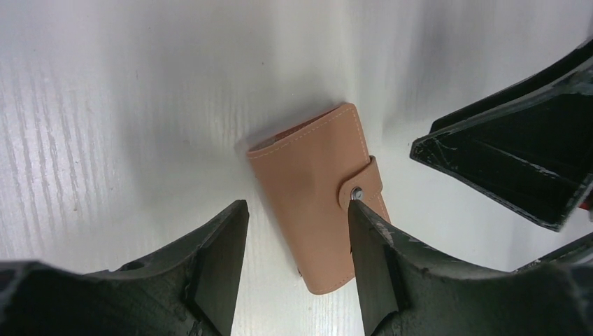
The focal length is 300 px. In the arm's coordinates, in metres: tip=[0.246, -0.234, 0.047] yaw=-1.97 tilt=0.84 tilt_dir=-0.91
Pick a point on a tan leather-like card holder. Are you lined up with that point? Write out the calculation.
Tan leather-like card holder: at (315, 169)
Going straight down, the gripper lands at: (282, 198)
Error right in the image ≈ 0.019 m
Error up in the image ≈ 0.014 m
Image right, in the arm's axes = (cos(yaw), sin(yaw)) = (cos(-1.97), sin(-1.97)) = (-0.389, -0.921)
Image up, in the arm's axes = (-sin(yaw), cos(yaw)) = (0.921, -0.389)
Move = error right × image right + error up × image up = 0.019 × (-0.389, -0.921) + 0.014 × (0.921, -0.389) = (0.006, -0.023) m
Target = tip + move = (0.246, -0.234) + (0.006, -0.023) = (0.252, -0.257) m
Length of the move = √(0.006² + (-0.023)²) = 0.024 m
Lined up (within 0.02 m)? 0.024 ≥ 0.02, so no
